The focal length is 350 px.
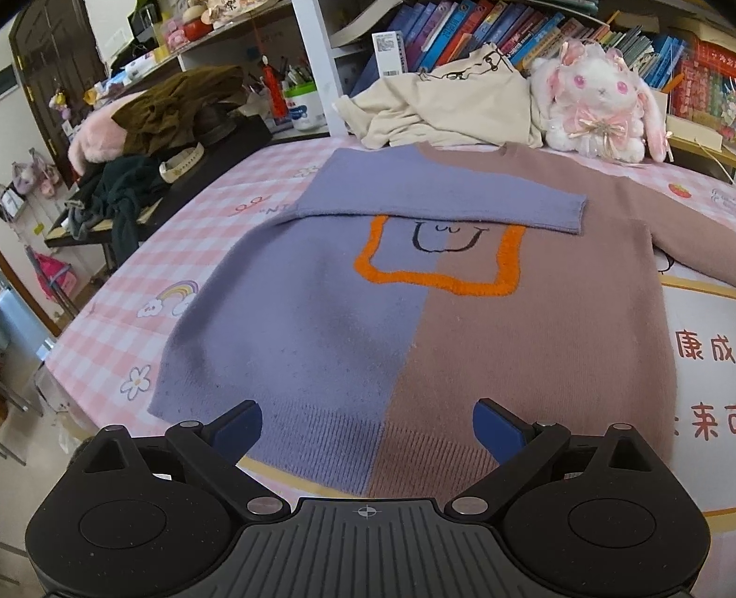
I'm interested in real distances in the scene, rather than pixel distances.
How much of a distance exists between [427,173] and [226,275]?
0.838 feet

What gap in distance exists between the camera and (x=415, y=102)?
19.06 inches

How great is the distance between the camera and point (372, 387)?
203 millimetres

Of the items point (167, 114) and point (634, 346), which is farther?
point (167, 114)

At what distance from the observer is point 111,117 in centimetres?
51.7

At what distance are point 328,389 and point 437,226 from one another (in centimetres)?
18.4

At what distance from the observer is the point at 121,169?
54.3 centimetres

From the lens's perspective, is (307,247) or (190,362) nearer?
(190,362)

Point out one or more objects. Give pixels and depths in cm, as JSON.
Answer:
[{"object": "sweater", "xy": [415, 296], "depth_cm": 25.2}, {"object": "cream garment", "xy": [452, 108], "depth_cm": 47.0}, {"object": "plush rabbit", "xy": [597, 104], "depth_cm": 34.0}]

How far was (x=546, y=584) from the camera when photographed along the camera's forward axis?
0.113ft

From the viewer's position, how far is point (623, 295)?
0.690 feet

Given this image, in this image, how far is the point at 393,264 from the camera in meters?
0.284

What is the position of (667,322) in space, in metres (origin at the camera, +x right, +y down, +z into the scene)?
(0.226, 0.013, 0.191)

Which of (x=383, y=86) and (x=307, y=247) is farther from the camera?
(x=383, y=86)

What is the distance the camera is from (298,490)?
0.556ft

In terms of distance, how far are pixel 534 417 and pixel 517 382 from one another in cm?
2.4

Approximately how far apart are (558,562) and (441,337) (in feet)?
0.605

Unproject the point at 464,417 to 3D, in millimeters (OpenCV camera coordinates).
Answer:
(52, 64, 177)
